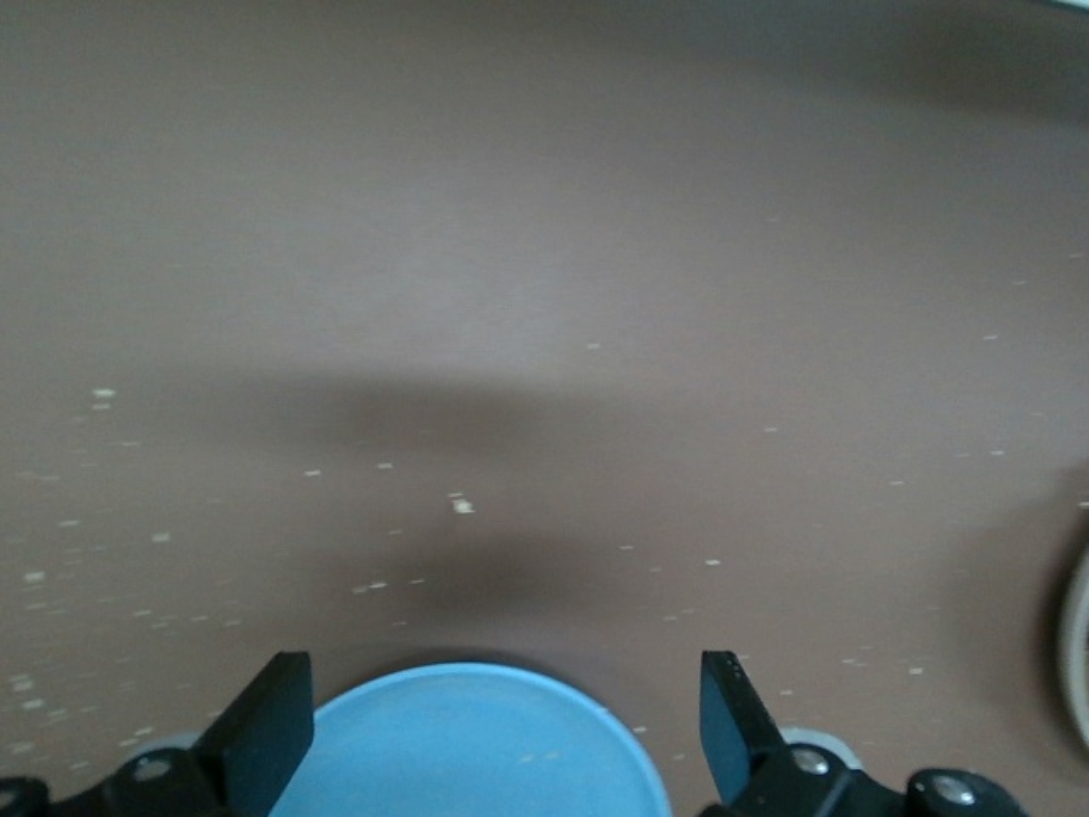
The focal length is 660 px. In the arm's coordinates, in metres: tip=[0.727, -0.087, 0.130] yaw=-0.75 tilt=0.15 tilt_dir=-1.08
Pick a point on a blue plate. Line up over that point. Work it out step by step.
Blue plate: pixel (439, 739)
Spot straight below the gripper: (485, 512)
Error right in the image ~ -0.026 m
Error up in the image ~ -0.102 m
Image right, in the arm's axes = (cos(yaw), sin(yaw)) = (cos(-0.75), sin(-0.75)) = (0.732, -0.682)
Image up, in the arm's axes = (-sin(yaw), cos(yaw)) = (0.682, 0.732)
Move = error right * image right + error up * image up = -0.026 * (0.732, -0.682) + (-0.102) * (0.682, 0.732) = (-0.089, -0.057) m
Goal = tip + move = (0.727, -0.087) + (-0.089, -0.057) = (0.638, -0.144) m
Distance to move = sqrt((-0.089)**2 + (-0.057)**2) = 0.106 m
Lined up to begin with (within 0.02 m)? 0.106 >= 0.02, so no
